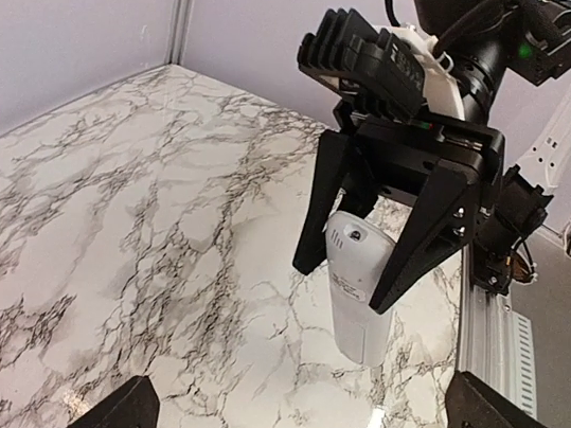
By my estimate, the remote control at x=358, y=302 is 19.3 cm from the camera.
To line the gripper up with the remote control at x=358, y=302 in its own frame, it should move 3.2 cm right and 3.7 cm down.
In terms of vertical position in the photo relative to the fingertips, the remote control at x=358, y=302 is further up.
